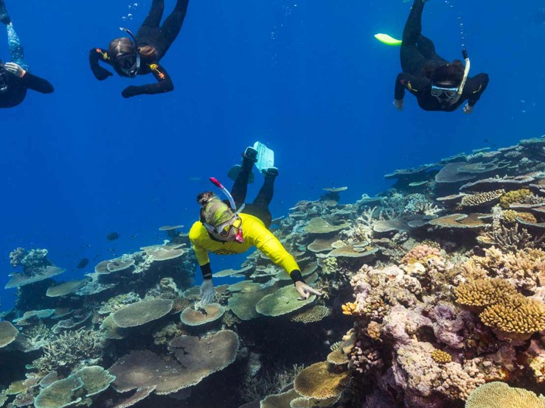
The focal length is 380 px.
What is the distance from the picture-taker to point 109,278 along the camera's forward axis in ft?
42.5

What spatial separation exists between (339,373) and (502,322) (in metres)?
2.60

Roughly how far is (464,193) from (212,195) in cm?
680

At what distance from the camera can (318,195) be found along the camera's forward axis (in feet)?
243

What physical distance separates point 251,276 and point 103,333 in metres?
4.14

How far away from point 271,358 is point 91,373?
3.90m

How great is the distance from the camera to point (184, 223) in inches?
2469

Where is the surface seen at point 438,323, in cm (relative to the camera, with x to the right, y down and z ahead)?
(164, 123, 416)

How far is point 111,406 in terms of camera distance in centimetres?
697

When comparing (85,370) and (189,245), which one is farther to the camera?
(189,245)

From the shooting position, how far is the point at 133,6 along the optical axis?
226ft

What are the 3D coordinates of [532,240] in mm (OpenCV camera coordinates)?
(4243, 631, 7128)

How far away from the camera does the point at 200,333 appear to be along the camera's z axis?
8.63 metres

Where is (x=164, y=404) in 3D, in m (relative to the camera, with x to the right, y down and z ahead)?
(-2.29, 4.23, 7.58)

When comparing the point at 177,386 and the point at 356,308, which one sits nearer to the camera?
the point at 356,308

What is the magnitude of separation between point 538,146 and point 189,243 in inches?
486

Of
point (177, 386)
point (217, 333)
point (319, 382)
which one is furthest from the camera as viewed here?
point (217, 333)

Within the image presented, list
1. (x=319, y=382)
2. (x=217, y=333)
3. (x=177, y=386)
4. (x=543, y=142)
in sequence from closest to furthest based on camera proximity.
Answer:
1. (x=319, y=382)
2. (x=177, y=386)
3. (x=217, y=333)
4. (x=543, y=142)

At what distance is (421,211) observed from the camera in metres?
10.7

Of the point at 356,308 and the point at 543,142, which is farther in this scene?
the point at 543,142

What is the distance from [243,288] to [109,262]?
660cm

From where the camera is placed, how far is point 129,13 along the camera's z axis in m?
72.1

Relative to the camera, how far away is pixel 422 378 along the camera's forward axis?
3.68 metres
